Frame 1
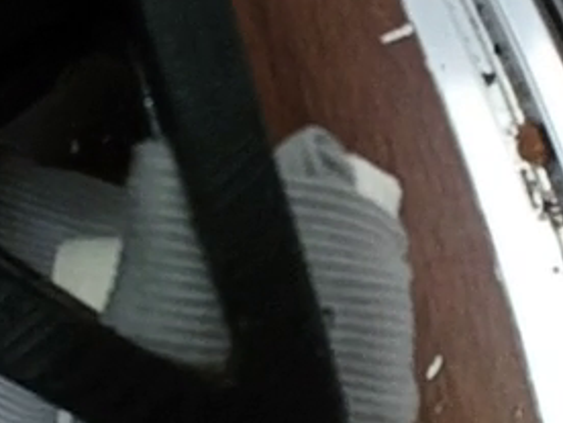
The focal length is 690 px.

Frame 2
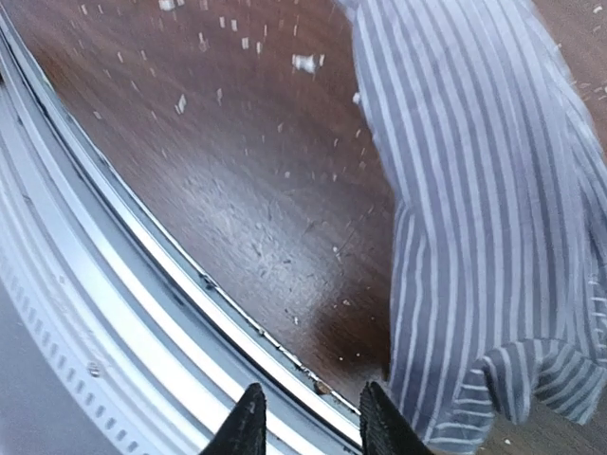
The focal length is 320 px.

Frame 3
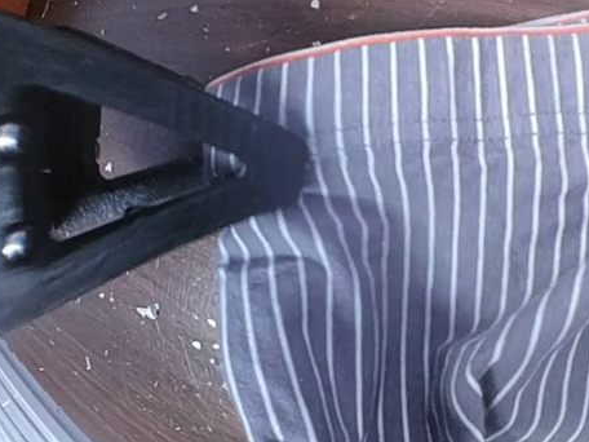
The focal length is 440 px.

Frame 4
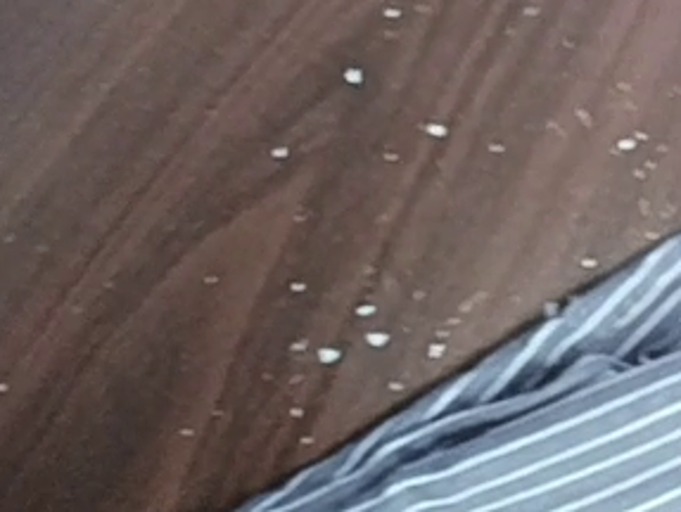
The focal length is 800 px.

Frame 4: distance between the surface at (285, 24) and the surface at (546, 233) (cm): 8.8
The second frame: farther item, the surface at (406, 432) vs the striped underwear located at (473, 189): striped underwear located at (473, 189)
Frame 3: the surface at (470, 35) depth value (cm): 10.3
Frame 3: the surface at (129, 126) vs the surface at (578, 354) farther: surface at (129, 126)
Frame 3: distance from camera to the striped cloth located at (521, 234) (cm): 9.8
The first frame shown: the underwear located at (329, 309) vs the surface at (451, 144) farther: surface at (451, 144)
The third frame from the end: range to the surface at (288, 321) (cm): 13.8
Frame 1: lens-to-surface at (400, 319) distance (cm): 8.4
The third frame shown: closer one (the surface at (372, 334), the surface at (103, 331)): surface at (372, 334)
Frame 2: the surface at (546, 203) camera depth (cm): 9.5
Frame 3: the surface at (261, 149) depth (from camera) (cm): 10.9
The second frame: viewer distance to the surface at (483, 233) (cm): 10.2
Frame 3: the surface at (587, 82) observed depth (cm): 8.9
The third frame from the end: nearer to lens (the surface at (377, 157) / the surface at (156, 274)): surface at (377, 157)
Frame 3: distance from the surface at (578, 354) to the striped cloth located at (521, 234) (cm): 3.5
